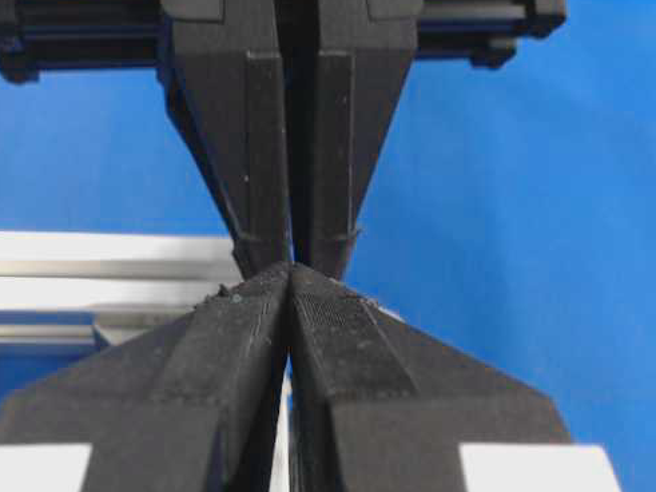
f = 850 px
Question: Which sits in front relative to the camera, the surface at (627,476) or the surface at (627,62)?
Answer: surface at (627,476)

Question: In terms of distance from the camera, by what margin does the surface at (67,309) exceed the surface at (16,52)? (in cm) Roughly is fine.
Answer: 4

Question: Relative to the camera, is the surface at (556,205) nearer than the surface at (341,222)?
Answer: No

Question: At what distance from the camera does the surface at (469,143) appear? (in cm) Roughly is fine.
Answer: 36

